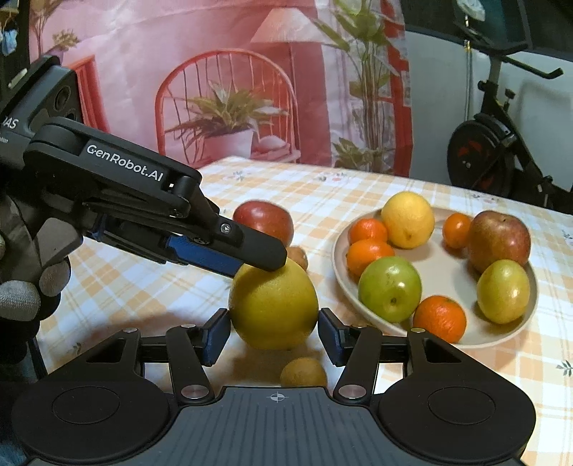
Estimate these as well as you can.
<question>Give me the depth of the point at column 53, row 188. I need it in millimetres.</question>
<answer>94 millimetres</answer>
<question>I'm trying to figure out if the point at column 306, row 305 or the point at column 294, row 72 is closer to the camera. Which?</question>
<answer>the point at column 306, row 305</answer>
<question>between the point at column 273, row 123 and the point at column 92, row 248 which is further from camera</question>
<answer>the point at column 273, row 123</answer>
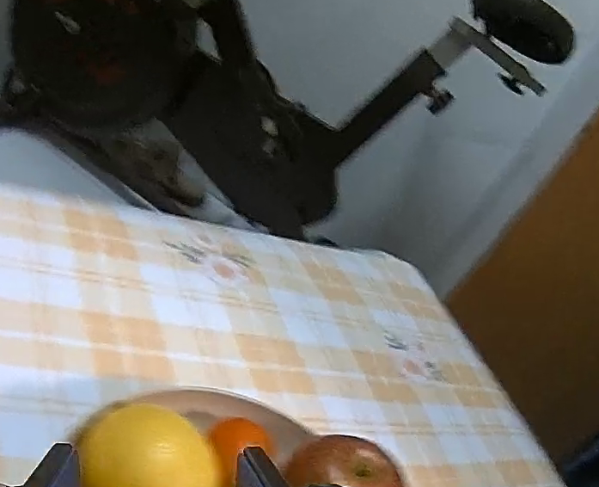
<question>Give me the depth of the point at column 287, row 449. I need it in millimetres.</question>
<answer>322 millimetres</answer>
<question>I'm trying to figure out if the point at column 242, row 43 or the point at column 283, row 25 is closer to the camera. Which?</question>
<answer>the point at column 242, row 43</answer>
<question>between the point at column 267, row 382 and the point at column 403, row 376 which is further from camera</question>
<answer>the point at column 403, row 376</answer>
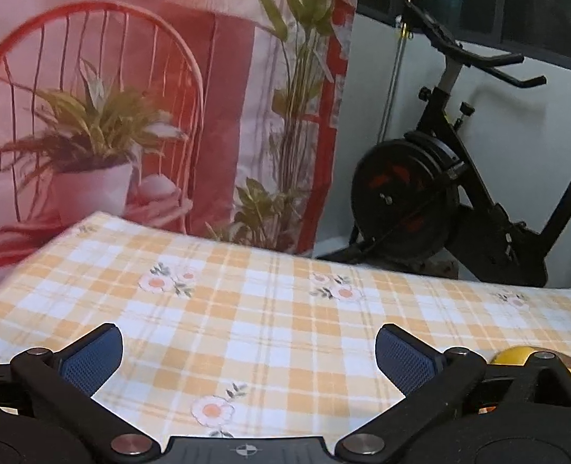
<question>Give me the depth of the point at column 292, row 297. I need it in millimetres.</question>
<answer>420 millimetres</answer>
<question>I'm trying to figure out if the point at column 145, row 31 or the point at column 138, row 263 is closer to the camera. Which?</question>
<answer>the point at column 138, row 263</answer>
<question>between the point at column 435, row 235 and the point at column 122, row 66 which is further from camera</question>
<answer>the point at column 435, row 235</answer>
